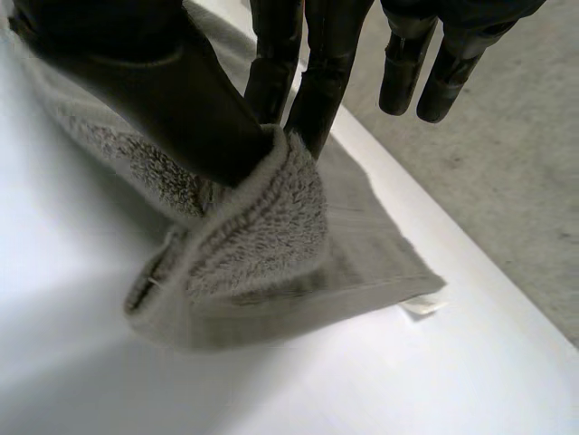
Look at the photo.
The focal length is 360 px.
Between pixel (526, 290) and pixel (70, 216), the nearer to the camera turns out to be pixel (70, 216).
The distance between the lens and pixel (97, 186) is 0.197 metres.
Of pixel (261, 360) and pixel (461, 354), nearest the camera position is pixel (261, 360).
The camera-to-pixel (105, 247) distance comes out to 0.175 metres.
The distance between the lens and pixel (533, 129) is 0.562 metres.
